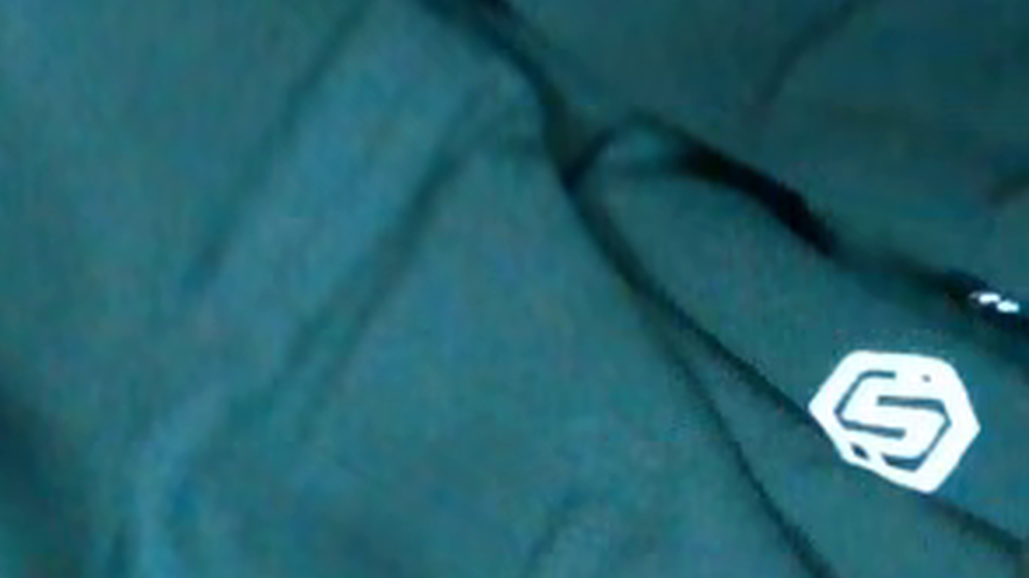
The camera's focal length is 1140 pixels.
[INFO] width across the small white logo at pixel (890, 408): 0.022 m
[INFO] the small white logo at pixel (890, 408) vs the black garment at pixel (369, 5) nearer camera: the small white logo
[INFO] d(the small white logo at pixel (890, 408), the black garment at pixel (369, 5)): 0.113 m
